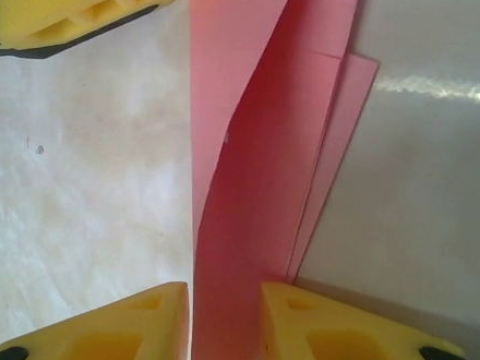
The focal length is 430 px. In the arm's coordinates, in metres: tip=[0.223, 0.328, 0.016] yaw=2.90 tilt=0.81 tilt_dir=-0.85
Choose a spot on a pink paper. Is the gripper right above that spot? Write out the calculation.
Pink paper: pixel (238, 1)
Spot straight below the gripper: (231, 299)
Gap right in the image: about 0.003 m
Gap up in the image: about 0.065 m
Image right, in the arm's axes = (cos(yaw), sin(yaw)) = (cos(2.90), sin(2.90)) = (-0.971, 0.239)
Image up, in the arm's axes = (-sin(yaw), cos(yaw)) = (-0.239, -0.971)
Move = gap right * image right + gap up * image up = 0.003 * (-0.971, 0.239) + 0.065 * (-0.239, -0.971) = (-0.018, -0.062) m
Target = tip + move = (0.223, 0.328) + (-0.018, -0.062) = (0.205, 0.266) m
Length of the move = sqrt((-0.018)^2 + (-0.062)^2) = 0.065 m
Lined up (within 0.02 m)? 0.065 >= 0.02, so no
